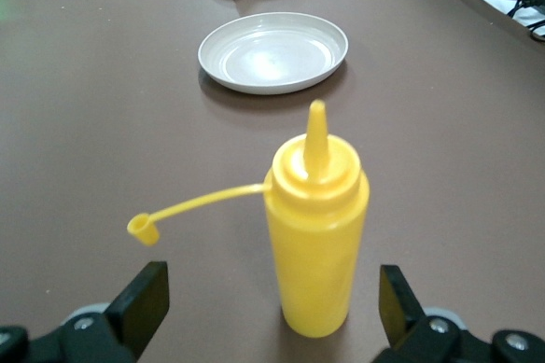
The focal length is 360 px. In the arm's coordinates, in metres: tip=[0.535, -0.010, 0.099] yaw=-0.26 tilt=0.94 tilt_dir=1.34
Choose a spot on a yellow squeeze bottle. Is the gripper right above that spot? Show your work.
Yellow squeeze bottle: at (315, 197)
Spot straight below the gripper: (291, 349)
Gap right in the picture ≈ 0.019 m
Gap up in the picture ≈ 0.010 m
Picture right, in the arm's axes = (cos(yaw), sin(yaw)) = (cos(-0.26), sin(-0.26)) = (0.966, -0.257)
Picture up, in the arm's axes = (-sin(yaw), cos(yaw)) = (0.257, 0.966)
Move = gap right × picture right + gap up × picture up = 0.019 × (0.966, -0.257) + 0.010 × (0.257, 0.966) = (0.021, 0.005) m
New position = tip + move = (0.535, -0.010) + (0.021, 0.005) = (0.556, -0.005) m
Length of the move = √(0.021² + 0.005²) = 0.022 m
Lined up (within 0.02 m)? 0.022 ≥ 0.02, so no
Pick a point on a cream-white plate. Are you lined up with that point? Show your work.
Cream-white plate: at (266, 52)
Spot straight below the gripper: (291, 349)
Gap right in the picture ≈ -0.036 m
Gap up in the picture ≈ 0.381 m
Picture right, in the arm's axes = (cos(yaw), sin(yaw)) = (cos(-0.26), sin(-0.26)) = (0.966, -0.257)
Picture up, in the arm's axes = (-sin(yaw), cos(yaw)) = (0.257, 0.966)
Move = gap right × picture right + gap up × picture up = -0.036 × (0.966, -0.257) + 0.381 × (0.257, 0.966) = (0.063, 0.377) m
New position = tip + move = (0.535, -0.010) + (0.063, 0.377) = (0.598, 0.367) m
Length of the move = √(0.063² + 0.377²) = 0.382 m
Lined up (within 0.02 m)? 0.382 ≥ 0.02, so no
